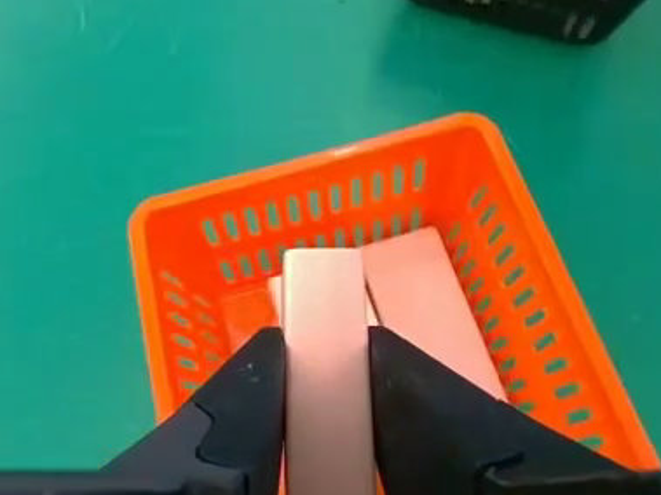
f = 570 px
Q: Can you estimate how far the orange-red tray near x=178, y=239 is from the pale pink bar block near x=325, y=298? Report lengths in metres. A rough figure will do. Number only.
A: 0.09
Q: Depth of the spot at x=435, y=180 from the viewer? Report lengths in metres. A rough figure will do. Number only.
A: 0.18
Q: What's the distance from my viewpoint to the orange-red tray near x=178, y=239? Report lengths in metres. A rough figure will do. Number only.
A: 0.17
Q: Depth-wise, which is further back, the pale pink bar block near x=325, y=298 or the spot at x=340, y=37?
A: spot at x=340, y=37
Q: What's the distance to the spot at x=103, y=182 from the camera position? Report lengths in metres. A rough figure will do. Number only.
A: 0.23
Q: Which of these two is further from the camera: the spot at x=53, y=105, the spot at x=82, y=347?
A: spot at x=53, y=105
